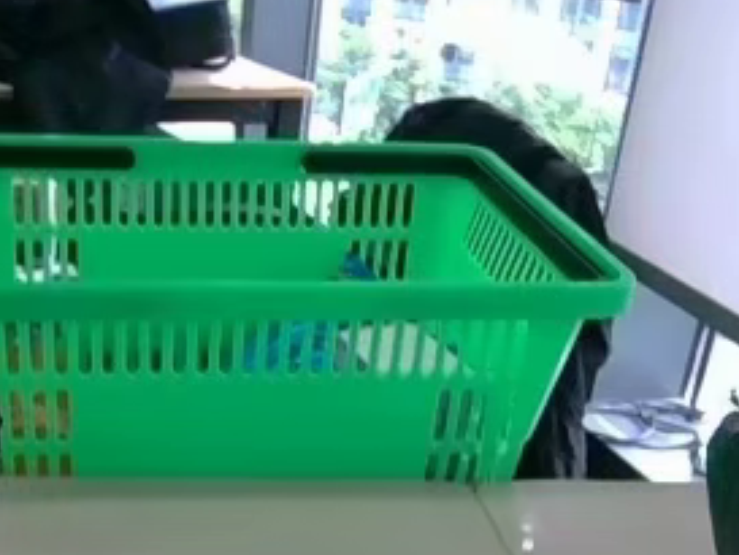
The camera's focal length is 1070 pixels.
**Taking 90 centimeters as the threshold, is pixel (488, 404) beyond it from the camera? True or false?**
False.

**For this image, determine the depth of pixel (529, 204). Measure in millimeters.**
720 millimeters.

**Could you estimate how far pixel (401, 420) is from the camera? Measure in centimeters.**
59 centimeters.

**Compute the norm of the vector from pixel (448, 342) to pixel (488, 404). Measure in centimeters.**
5 centimeters.

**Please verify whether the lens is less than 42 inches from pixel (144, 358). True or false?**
True.

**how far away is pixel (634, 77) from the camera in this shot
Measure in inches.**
48 inches.

